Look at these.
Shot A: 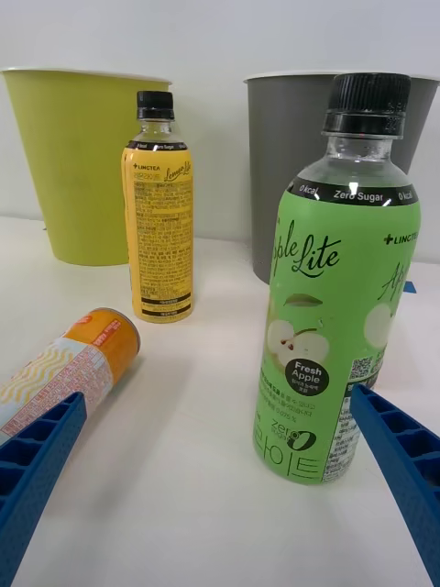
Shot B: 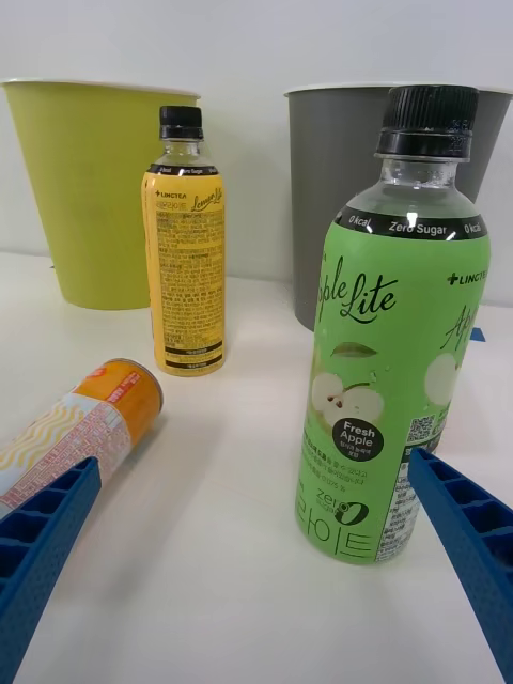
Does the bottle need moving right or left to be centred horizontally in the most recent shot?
left

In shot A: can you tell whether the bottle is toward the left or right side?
right

